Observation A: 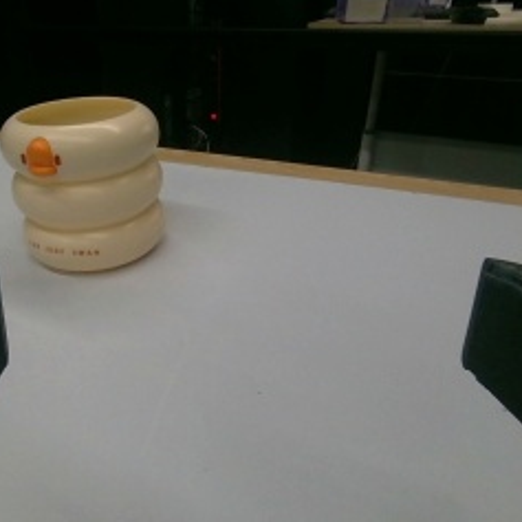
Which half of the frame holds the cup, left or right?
left
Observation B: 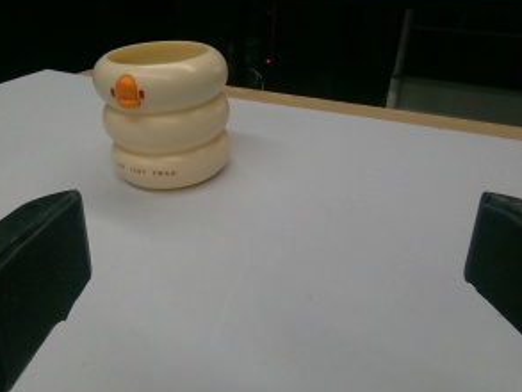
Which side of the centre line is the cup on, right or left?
left
